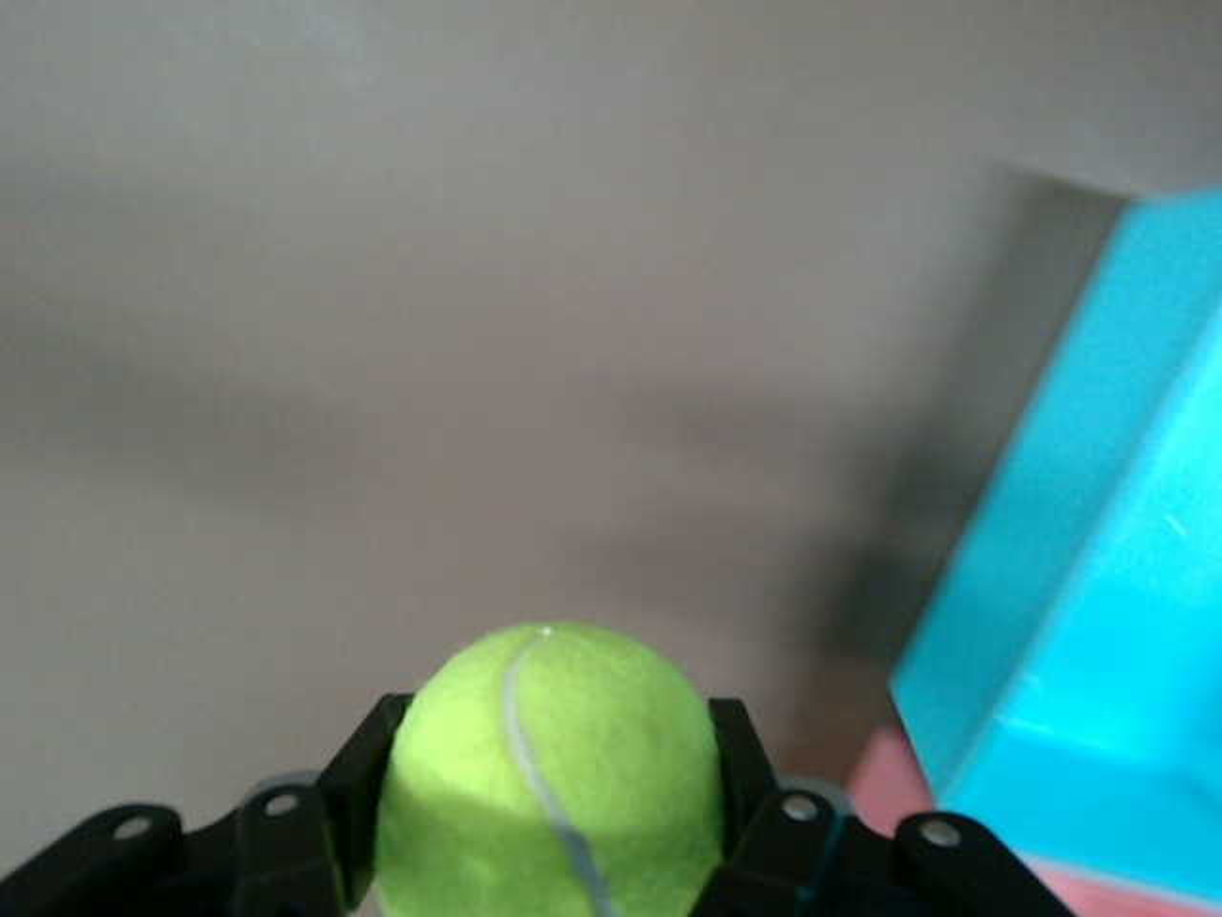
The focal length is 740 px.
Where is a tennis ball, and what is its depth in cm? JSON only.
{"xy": [554, 784], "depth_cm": 11.9}
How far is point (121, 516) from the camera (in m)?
0.404
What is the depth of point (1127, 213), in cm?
35.9
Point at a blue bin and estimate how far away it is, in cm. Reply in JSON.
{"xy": [1058, 679], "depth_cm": 44.3}
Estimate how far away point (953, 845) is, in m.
0.101
